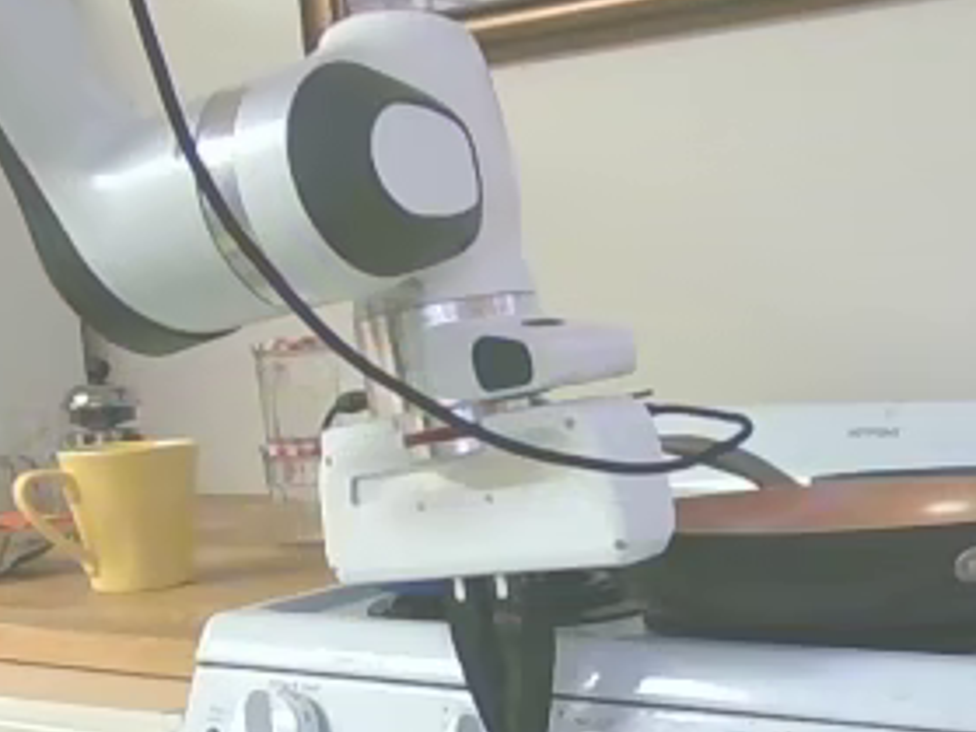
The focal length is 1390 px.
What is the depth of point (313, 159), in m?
0.514
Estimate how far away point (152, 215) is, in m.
0.544
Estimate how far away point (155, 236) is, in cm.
54.7
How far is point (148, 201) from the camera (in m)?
0.544
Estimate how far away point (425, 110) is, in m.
0.554
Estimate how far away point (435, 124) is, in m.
0.559
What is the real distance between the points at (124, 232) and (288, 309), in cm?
7.0
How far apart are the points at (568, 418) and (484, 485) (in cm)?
7.0
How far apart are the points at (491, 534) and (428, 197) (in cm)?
15.9
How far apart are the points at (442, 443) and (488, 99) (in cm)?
15.6
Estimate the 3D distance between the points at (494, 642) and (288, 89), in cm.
26.4
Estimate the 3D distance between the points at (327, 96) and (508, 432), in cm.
16.1
